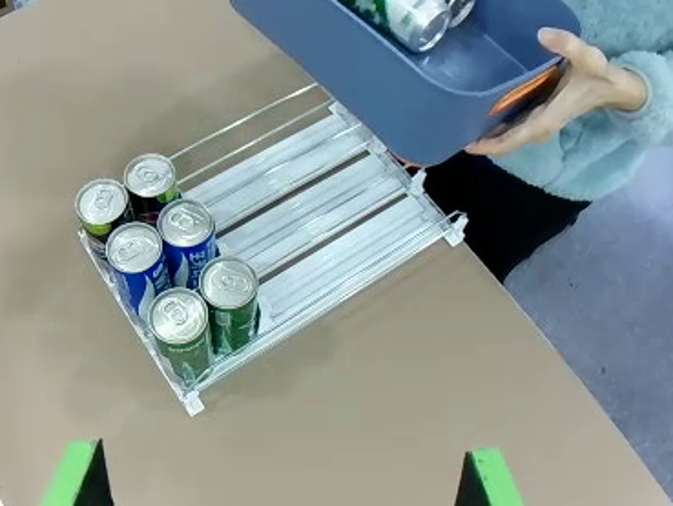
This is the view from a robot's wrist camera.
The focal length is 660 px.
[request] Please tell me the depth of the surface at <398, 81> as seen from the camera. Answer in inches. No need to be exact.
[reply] 18 in
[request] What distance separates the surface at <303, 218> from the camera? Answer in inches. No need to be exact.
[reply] 30 in
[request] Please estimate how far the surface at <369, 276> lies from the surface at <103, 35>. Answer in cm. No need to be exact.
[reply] 52 cm
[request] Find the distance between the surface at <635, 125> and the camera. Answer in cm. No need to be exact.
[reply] 56 cm
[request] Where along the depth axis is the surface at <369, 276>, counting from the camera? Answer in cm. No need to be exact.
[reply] 74 cm
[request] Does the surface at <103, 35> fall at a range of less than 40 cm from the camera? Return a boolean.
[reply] false
